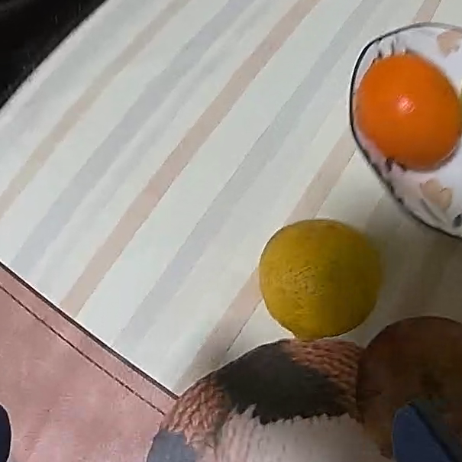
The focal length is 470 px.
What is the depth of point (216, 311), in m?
0.247
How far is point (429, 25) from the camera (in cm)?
25.5
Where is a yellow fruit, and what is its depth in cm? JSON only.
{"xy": [320, 272], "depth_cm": 19.3}
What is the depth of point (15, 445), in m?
0.240
